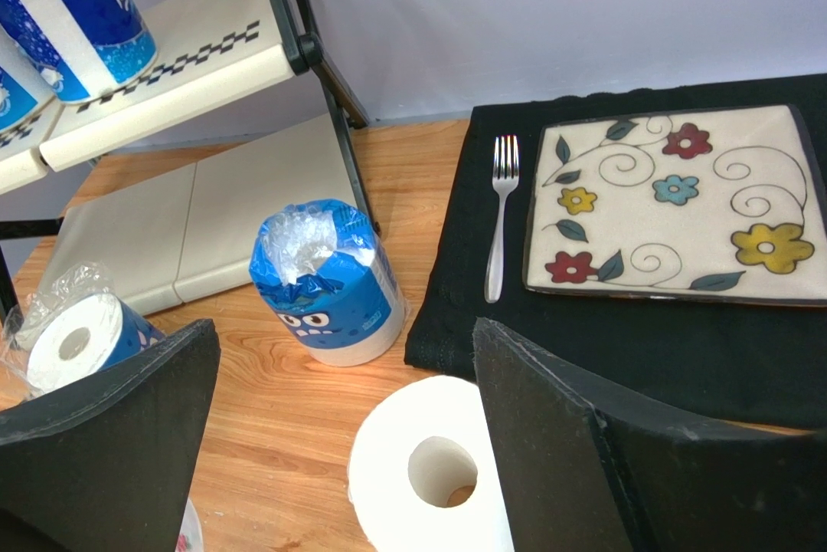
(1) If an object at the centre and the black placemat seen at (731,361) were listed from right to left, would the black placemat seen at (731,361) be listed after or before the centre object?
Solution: before
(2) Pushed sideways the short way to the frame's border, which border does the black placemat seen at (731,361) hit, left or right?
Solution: right
